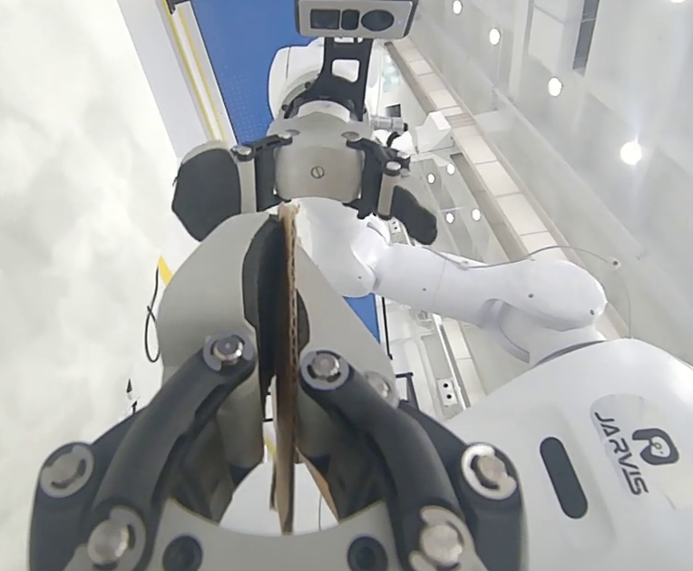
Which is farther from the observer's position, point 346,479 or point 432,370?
point 432,370

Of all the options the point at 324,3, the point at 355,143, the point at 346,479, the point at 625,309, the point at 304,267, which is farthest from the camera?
the point at 625,309

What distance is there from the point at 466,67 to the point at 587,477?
6.820m

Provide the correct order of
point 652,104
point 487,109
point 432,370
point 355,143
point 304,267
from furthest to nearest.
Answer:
point 487,109 > point 432,370 > point 652,104 > point 355,143 > point 304,267

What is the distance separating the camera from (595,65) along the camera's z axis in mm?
4269

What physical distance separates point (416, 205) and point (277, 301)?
14.2cm

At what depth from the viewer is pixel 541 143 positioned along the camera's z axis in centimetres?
519.8

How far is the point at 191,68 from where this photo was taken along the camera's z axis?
279.6cm

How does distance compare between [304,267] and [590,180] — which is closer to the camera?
[304,267]

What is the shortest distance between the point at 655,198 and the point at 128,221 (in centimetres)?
477.8

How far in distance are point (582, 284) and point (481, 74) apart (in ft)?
20.672

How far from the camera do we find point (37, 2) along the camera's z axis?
32.9 cm

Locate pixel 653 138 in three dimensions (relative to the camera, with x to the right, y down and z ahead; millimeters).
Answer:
(2654, -1275, 3945)

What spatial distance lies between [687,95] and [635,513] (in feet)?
14.313

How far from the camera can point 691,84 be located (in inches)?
137.34

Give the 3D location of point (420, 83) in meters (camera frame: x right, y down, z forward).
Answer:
(1.139, -3.077, 6.605)

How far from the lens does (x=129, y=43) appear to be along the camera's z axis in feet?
1.730

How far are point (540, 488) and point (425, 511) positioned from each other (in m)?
0.430

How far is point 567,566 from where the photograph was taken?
0.394m

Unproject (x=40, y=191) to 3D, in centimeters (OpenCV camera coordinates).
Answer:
(-24.8, -7.5, 31.5)

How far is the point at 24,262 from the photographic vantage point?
0.289 meters

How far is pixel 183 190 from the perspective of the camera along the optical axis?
0.230 metres

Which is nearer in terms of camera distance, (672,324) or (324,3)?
(324,3)
